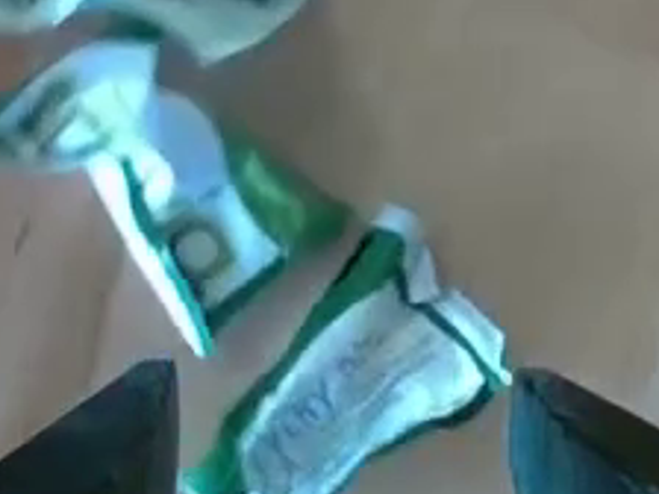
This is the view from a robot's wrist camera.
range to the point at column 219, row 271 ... 14 centimeters
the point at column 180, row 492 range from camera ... 14 centimeters
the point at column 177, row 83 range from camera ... 14 centimeters
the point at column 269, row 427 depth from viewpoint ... 13 centimeters
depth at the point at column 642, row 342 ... 16 centimeters
